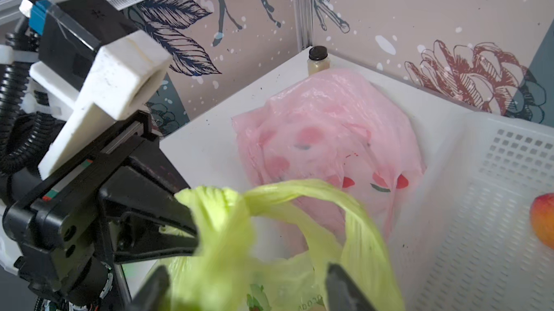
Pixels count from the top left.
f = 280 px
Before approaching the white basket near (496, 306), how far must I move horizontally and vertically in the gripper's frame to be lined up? right: 30.7 cm / down: 25.5 cm
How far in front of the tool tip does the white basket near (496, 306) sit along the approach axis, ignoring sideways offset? roughly 14.8 cm
